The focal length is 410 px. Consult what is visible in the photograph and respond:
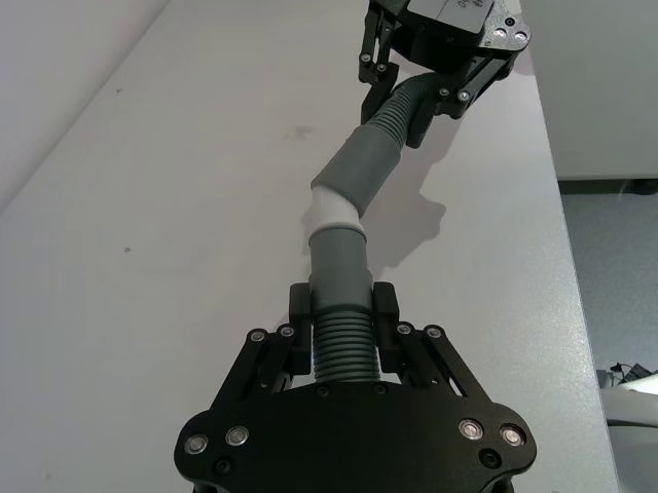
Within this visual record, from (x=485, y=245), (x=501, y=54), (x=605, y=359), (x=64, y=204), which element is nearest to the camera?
(x=501, y=54)

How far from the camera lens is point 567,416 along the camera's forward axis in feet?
0.75

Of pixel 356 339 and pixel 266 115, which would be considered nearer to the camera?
pixel 356 339

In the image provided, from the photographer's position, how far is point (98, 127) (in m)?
0.53

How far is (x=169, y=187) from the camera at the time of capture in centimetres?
42.9

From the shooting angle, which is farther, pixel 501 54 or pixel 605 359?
pixel 605 359

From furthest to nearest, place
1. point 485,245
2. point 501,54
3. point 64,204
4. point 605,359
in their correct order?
point 605,359, point 64,204, point 485,245, point 501,54

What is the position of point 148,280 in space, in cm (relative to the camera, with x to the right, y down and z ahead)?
(-15.7, 3.5, 34.7)

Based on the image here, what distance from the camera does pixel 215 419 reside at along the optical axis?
11.7cm

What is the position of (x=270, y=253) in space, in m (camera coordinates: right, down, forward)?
(-0.052, 0.011, 0.354)

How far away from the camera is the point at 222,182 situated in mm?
425

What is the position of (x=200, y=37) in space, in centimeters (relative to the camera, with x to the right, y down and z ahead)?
(-21.8, -34.1, 67.6)

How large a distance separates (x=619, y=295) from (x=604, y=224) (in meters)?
0.24

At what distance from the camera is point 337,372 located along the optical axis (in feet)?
0.50

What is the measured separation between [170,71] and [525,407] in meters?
0.63

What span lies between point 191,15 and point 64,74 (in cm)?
31.3

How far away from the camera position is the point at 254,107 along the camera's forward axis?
1.662ft

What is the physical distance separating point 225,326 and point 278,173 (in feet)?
0.58

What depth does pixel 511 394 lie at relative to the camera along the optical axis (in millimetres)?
241

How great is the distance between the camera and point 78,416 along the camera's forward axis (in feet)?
0.89

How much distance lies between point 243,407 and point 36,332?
29.0 cm

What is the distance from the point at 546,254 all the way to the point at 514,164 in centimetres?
10.2

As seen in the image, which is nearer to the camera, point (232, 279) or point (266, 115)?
point (232, 279)
